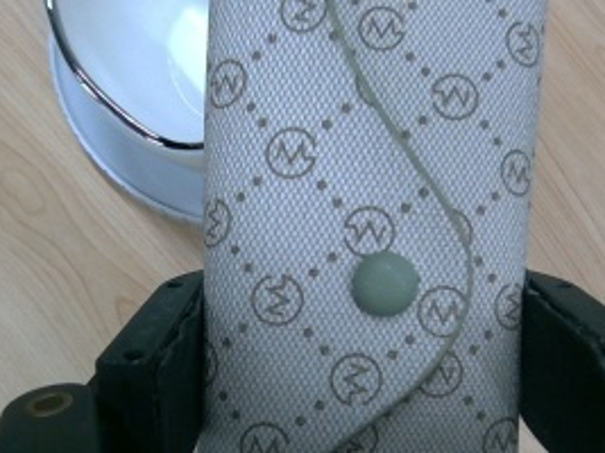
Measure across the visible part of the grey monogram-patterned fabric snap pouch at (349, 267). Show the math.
Real size ≈ 5.2 cm
Edge pixels: (207, 263), (522, 272)
Size in pixels = √((522 - 207)² + (272 - 263)²) = 315 px
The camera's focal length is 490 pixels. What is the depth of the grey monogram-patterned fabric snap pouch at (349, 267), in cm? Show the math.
Distance = focal length × real size / size in pixels = 490 × 5.2 / 315 = 8.1 cm
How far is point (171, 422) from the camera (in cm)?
7.0
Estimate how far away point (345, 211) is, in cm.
7.8
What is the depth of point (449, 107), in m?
0.08
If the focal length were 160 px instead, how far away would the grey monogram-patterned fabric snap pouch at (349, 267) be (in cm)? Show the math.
Distance = focal length × real size / size in pixels = 160 × 5.2 / 315 = 2.6 cm
